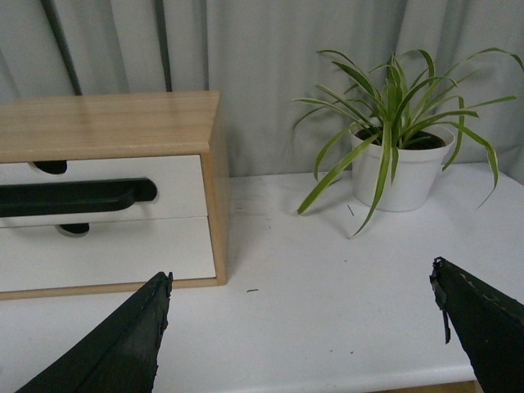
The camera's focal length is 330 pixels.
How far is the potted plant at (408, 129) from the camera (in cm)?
62.6
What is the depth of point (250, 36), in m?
0.571
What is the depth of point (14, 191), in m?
0.353
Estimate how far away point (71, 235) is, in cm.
39.8
